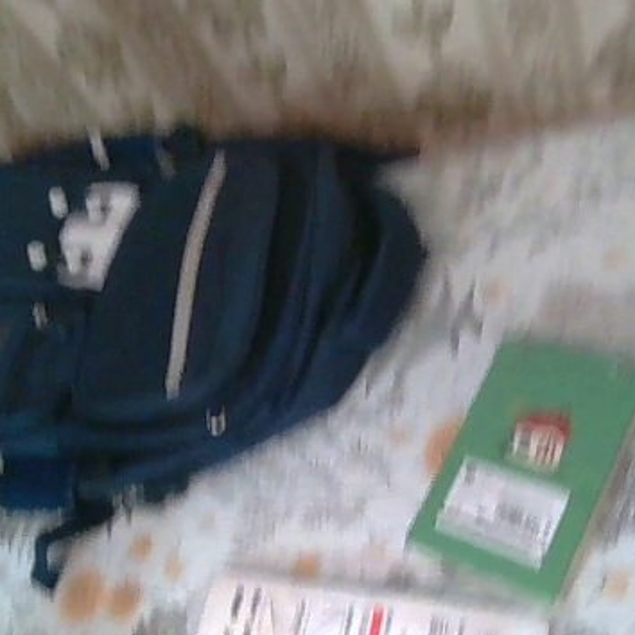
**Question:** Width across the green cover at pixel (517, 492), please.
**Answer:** Probably around 9.0 centimetres.

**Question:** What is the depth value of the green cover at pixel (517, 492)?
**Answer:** Maybe 38.8 centimetres.

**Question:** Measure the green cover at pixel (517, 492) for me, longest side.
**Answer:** Probably 14.3 centimetres.

